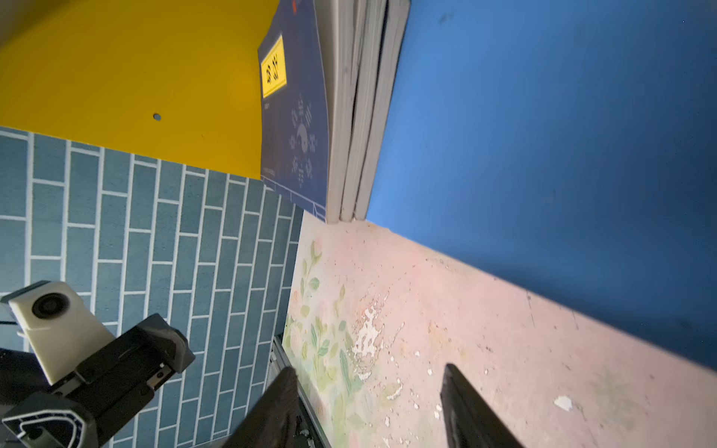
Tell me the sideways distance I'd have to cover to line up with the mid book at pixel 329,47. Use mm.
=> 17mm to the left.
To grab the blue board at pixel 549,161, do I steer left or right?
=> Right.
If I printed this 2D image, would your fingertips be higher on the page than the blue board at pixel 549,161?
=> No.
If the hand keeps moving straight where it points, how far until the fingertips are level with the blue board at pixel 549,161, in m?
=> 0.029m.
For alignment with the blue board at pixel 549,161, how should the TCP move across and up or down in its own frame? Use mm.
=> 67mm to the right, 69mm up.
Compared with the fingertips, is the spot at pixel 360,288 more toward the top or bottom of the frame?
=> Top.
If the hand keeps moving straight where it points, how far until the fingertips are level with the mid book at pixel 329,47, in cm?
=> 10.9cm.
